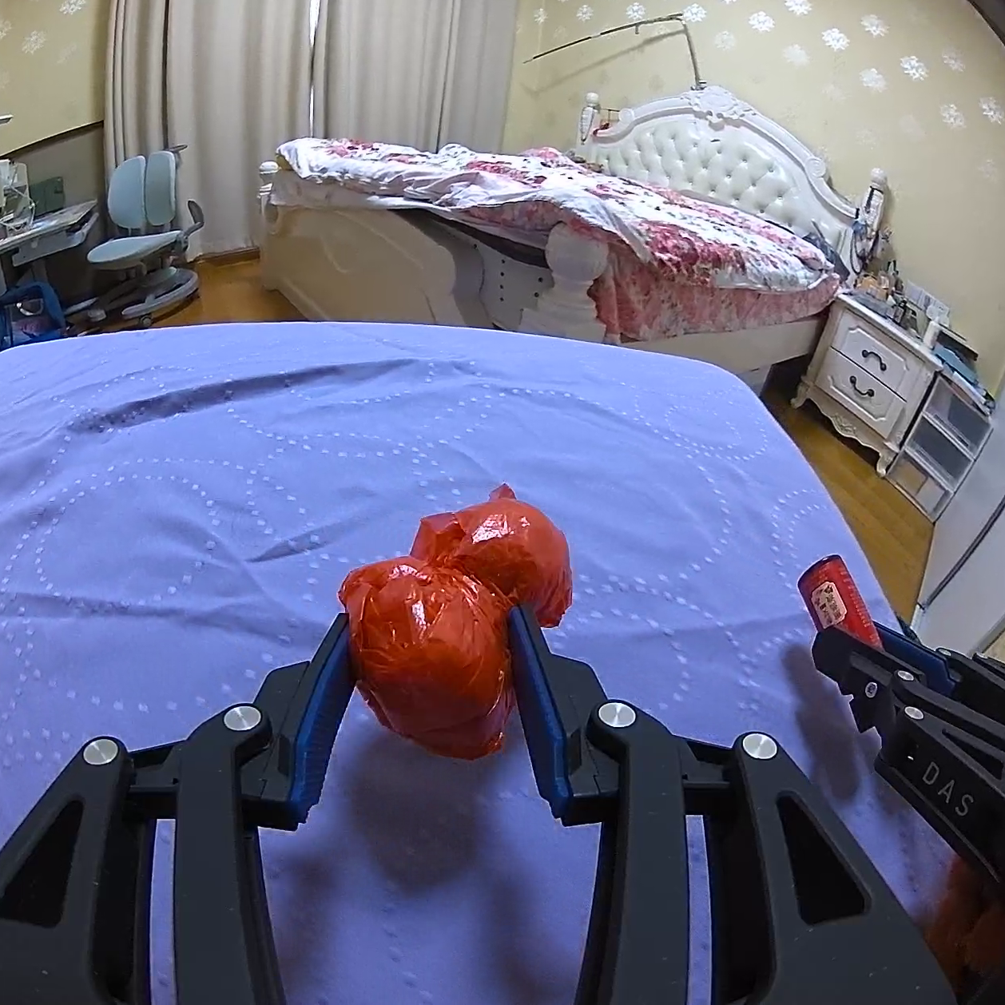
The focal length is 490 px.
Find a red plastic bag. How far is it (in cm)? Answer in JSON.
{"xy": [498, 541], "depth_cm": 12.4}
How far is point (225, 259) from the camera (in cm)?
240.1
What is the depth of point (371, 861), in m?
0.114
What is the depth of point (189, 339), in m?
0.348
